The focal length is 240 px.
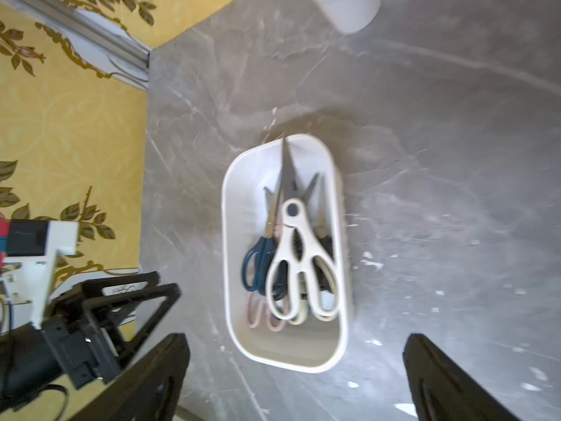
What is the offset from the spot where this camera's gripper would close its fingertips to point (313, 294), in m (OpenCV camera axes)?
(0.034, 0.037, 0.170)

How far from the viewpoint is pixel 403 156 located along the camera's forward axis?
0.888 ft

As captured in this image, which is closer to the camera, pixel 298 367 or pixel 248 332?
pixel 298 367

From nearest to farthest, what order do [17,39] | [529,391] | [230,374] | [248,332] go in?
[529,391] → [248,332] → [230,374] → [17,39]

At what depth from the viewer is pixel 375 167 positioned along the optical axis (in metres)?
0.29

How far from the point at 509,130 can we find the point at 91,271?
29.42 inches

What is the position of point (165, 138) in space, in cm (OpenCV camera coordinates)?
(-25.3, -14.8, 53.4)

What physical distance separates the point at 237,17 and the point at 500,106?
0.43 metres

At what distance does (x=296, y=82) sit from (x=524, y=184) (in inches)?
11.61

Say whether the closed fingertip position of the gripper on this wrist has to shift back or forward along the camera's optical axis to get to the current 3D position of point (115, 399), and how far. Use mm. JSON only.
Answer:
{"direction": "back", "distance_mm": 29}

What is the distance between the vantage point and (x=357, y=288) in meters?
0.29

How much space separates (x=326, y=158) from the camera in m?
0.27

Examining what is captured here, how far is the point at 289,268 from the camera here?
0.925 feet

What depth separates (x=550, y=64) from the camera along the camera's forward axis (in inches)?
8.16

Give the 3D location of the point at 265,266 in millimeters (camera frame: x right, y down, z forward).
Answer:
(-18, 67, 303)

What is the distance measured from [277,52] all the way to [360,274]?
1.110 feet

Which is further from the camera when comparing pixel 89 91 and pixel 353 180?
pixel 89 91

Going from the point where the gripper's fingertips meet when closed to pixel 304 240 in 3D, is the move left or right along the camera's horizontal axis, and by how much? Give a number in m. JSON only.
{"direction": "right", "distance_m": 0.024}

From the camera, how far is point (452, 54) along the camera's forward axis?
253mm

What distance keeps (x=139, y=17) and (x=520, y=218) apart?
730 millimetres

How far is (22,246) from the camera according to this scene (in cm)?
20.4

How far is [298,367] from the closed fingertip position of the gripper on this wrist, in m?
0.20

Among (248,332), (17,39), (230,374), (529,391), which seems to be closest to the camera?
(529,391)

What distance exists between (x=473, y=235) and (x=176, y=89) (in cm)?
57.7

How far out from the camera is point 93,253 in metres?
0.54

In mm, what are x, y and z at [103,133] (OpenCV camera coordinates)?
(-391, -159, 540)
